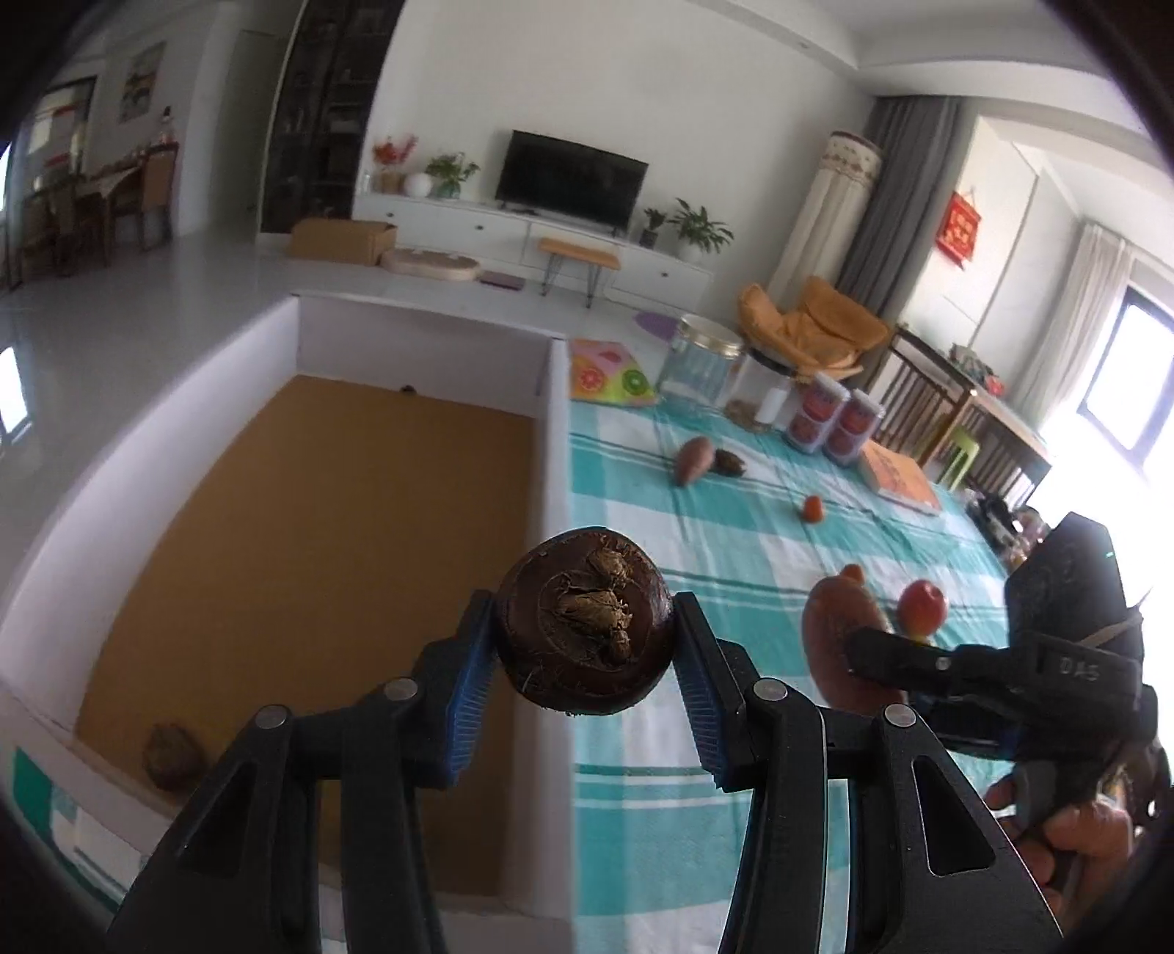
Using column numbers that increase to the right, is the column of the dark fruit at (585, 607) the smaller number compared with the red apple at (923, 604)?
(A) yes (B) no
A
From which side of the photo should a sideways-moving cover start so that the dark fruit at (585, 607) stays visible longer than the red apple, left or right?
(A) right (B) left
A
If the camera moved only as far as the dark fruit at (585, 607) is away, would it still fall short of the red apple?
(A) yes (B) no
A
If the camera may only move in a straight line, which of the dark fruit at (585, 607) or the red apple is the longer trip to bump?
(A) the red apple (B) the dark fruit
A
